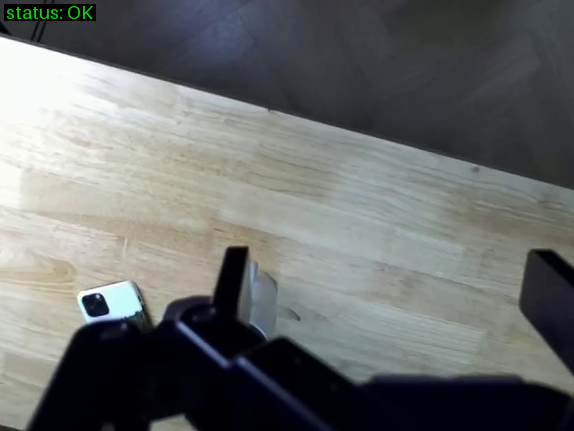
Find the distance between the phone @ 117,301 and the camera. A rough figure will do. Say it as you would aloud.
Twenty-four inches
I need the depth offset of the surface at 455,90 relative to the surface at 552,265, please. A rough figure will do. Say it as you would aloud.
Forty-one inches
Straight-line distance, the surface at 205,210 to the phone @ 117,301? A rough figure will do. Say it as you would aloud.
Six inches
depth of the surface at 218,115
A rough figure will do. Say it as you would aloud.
Twenty-two inches
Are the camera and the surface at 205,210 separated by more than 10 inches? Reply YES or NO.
YES
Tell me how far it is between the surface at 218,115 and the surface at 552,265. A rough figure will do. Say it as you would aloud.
Eighteen inches
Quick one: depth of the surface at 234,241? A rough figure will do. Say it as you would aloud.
Twenty-three inches
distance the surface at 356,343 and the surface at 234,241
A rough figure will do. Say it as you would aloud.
Eight inches
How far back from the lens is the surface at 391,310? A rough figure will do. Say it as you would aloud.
Twenty-four inches
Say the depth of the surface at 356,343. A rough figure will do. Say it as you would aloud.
Twenty-five inches
